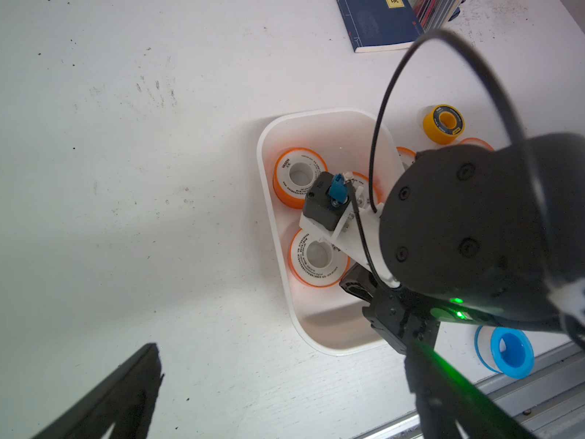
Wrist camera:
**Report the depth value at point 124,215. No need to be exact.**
approx. 30 cm

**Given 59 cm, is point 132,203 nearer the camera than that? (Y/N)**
Y

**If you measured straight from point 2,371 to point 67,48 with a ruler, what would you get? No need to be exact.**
approx. 39 cm

